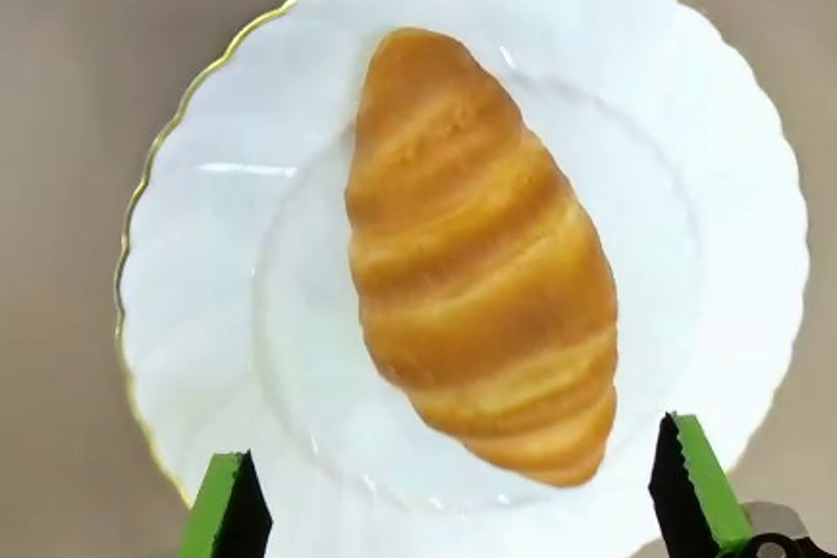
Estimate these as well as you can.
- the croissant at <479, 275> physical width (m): 0.066
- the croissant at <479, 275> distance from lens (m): 0.168
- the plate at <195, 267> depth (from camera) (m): 0.190
